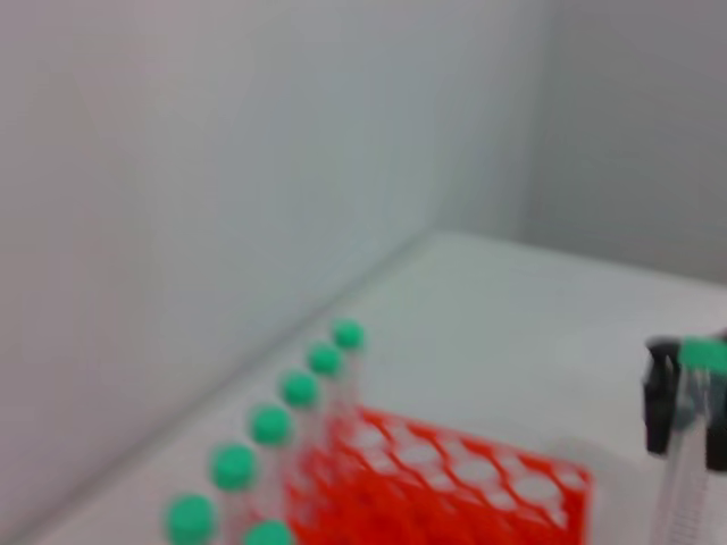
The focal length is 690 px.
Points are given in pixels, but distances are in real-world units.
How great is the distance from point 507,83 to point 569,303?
0.970ft

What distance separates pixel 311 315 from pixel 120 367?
0.735 ft

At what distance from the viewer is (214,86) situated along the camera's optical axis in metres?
0.45

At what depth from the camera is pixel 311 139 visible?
552mm

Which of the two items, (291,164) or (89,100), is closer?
(89,100)

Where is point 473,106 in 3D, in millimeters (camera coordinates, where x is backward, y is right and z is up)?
(-810, 137, 198)

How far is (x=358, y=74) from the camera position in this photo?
0.59m

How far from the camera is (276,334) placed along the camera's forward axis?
0.61 metres

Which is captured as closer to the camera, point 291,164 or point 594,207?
point 291,164

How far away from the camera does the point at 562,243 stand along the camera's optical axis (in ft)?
3.47

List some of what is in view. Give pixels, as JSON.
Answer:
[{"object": "rack", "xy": [477, 483]}, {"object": "held tube", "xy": [684, 466]}]

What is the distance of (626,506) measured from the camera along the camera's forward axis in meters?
0.48

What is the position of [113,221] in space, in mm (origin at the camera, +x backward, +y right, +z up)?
(-414, -144, 32)

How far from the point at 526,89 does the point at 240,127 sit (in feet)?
1.87

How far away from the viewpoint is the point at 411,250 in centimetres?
82.6

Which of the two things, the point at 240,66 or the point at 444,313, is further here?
the point at 444,313

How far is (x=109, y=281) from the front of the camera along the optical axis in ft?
1.41

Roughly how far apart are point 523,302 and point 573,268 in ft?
0.42
